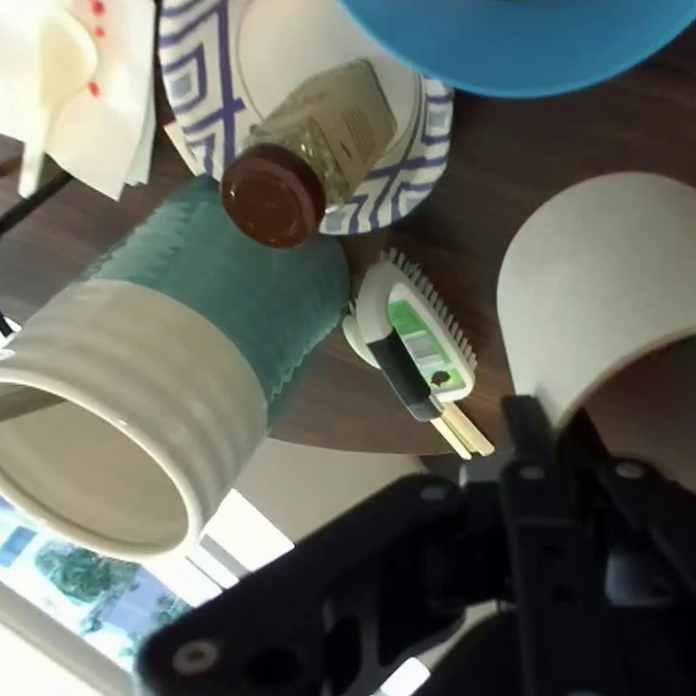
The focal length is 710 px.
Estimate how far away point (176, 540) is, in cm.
35.8
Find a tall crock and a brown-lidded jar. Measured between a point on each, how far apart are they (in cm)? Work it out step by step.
Tall crock: pixel (180, 338), depth ≈ 33.6 cm
Brown-lidded jar: pixel (321, 146), depth ≈ 31.8 cm
Difference across the image ≈ 11.0 cm
Depth difference = 33.6 - 31.8 = 1.8 cm
Straight-line distance = √(difference across the image² + depth difference²) = √(11.0² + 1.8²) = 11.1 cm
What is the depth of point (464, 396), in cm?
51.1
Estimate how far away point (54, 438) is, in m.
0.390
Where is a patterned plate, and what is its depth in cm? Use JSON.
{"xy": [204, 92], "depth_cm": 37.4}
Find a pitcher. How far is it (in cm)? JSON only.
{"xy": [616, 269], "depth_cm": 16.6}
